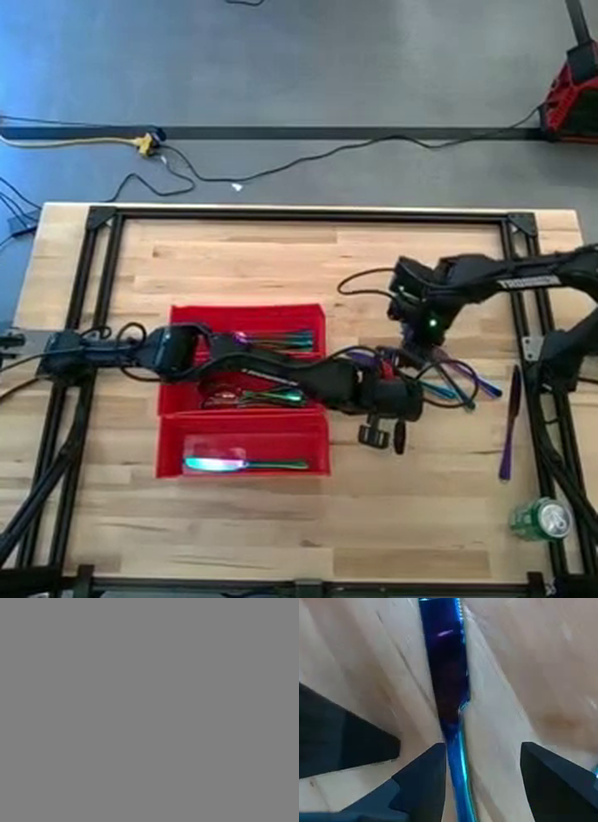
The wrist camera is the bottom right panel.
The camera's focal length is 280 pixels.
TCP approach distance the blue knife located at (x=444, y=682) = 3.0 cm
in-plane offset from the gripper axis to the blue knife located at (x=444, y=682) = 1.8 cm left; 2.2 cm up
